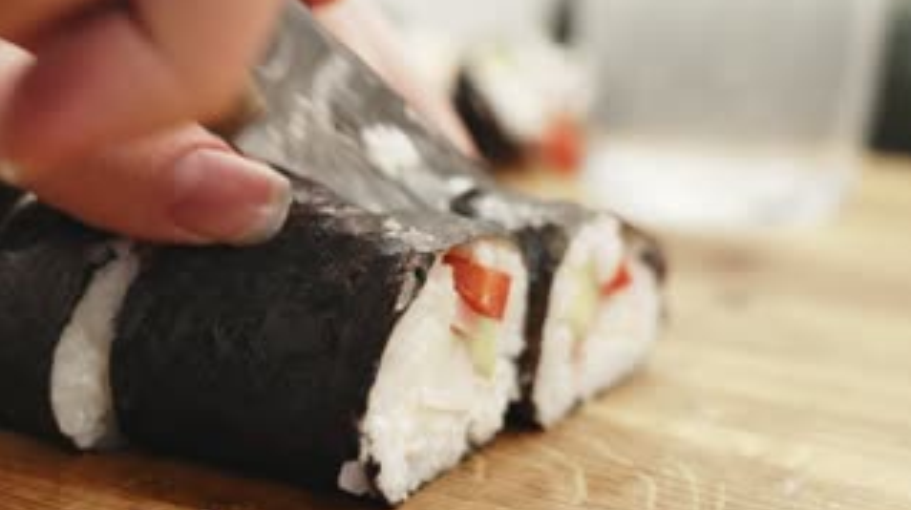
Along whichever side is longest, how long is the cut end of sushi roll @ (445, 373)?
about 3.2 cm

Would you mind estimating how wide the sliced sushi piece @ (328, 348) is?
about 3.3 cm

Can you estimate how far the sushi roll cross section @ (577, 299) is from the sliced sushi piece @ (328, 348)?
about 4.4 cm

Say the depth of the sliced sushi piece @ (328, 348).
about 23.9 cm

